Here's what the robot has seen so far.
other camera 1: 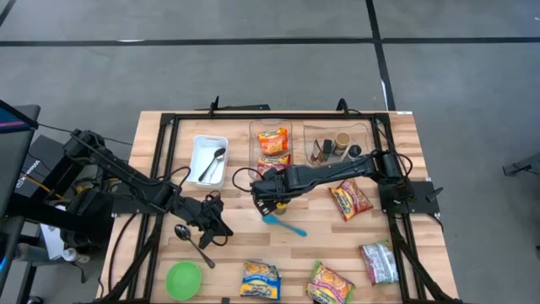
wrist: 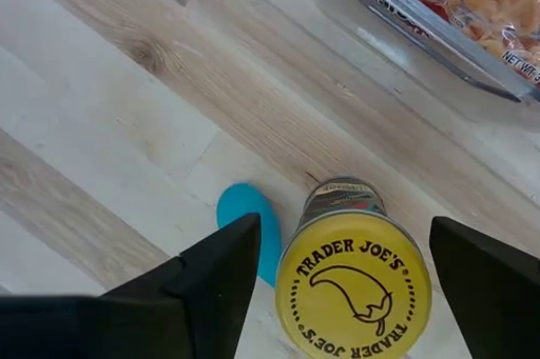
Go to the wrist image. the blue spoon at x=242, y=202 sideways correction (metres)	0.055 to the left
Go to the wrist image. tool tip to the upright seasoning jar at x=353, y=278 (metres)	0.020
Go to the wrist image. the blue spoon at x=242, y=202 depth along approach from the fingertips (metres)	0.092
